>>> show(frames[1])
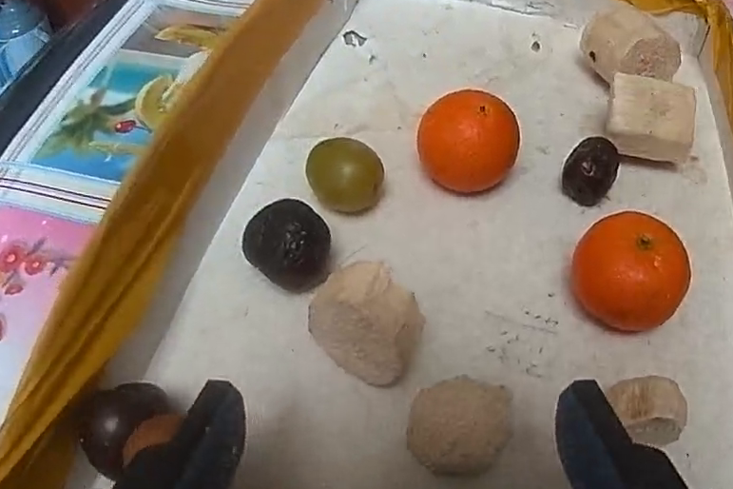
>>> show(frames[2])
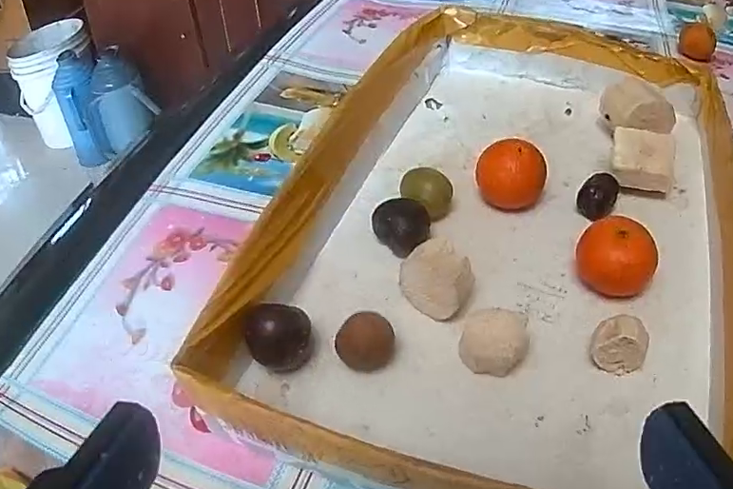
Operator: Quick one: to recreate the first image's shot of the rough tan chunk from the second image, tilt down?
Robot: no
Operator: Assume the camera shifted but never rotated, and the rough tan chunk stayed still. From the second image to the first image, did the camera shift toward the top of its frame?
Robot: yes
